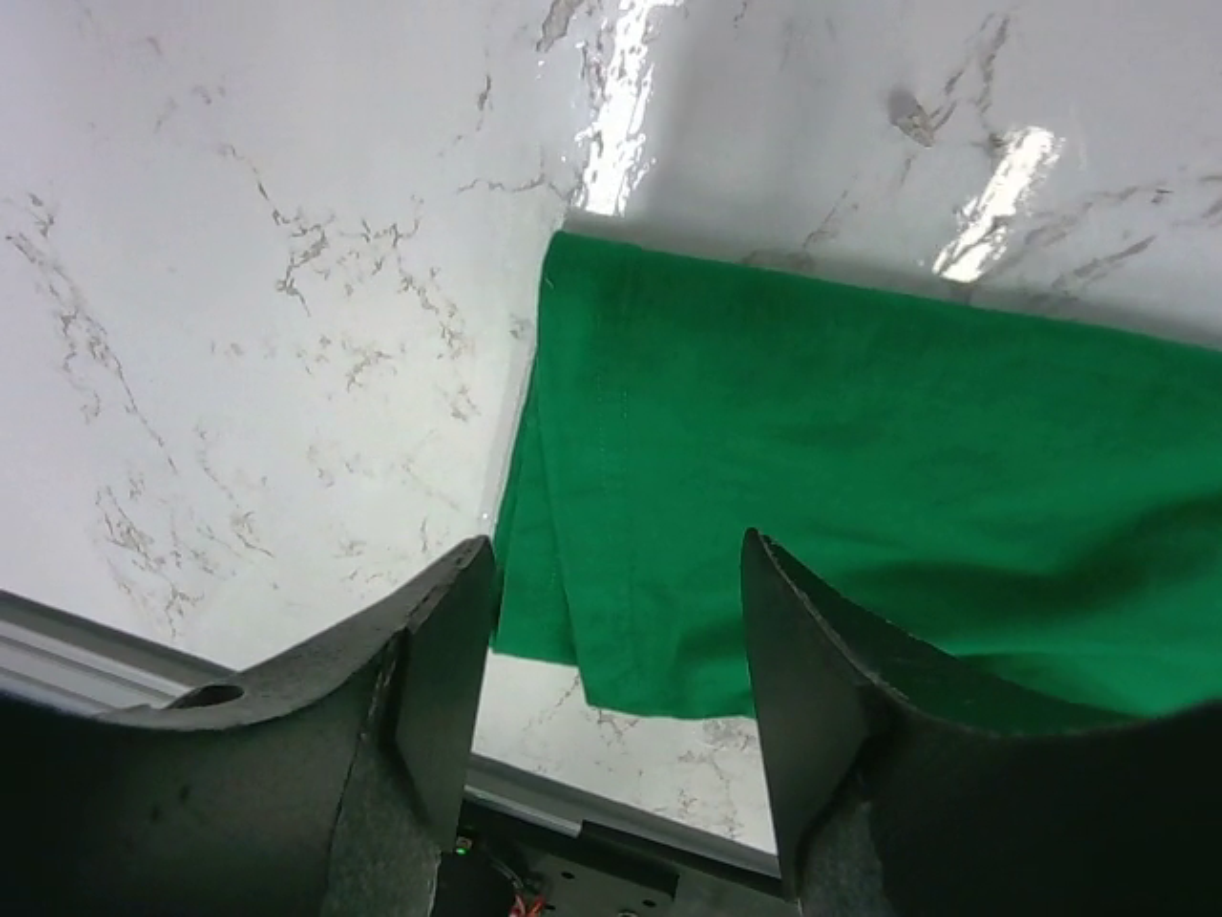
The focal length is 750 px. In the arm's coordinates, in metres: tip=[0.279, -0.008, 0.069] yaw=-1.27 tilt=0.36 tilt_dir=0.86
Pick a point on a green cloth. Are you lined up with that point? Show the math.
Green cloth: pixel (999, 478)
Spot straight below the gripper: (651, 436)
Error right in the image ~ 0.085 m
Error up in the image ~ -0.004 m
Image right, in the arm's axes = (cos(yaw), sin(yaw)) = (cos(-1.27), sin(-1.27)) = (0.296, -0.955)
Image up, in the arm's axes = (-sin(yaw), cos(yaw)) = (0.955, 0.296)
Move = error right * image right + error up * image up = 0.085 * (0.296, -0.955) + (-0.004) * (0.955, 0.296) = (0.021, -0.082) m
New position = tip + move = (0.279, -0.008) + (0.021, -0.082) = (0.300, -0.090) m
Length of the move = sqrt(0.021**2 + (-0.082)**2) = 0.085 m
Lined up (within 0.02 m)? 0.085 >= 0.02, so no
